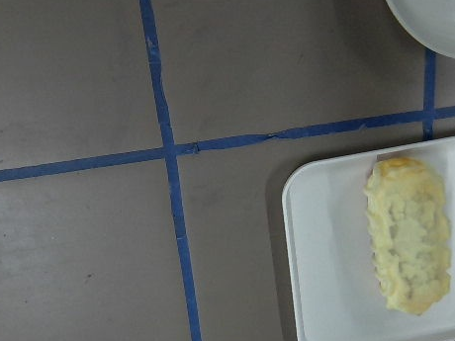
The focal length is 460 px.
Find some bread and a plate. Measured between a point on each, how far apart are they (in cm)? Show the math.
Bread: pixel (409, 227), depth ≈ 40.4 cm
Plate: pixel (345, 323), depth ≈ 47.8 cm
Offset in the image plane ≈ 11.0 cm
Depth offset = 47.8 - 40.4 = 7.4 cm
Distance = √(offset in the image plane² + depth offset²) = √(11.0² + 7.4²) = 13.3 cm
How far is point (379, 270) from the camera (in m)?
0.43
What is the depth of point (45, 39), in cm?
37.1
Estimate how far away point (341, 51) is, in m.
0.39
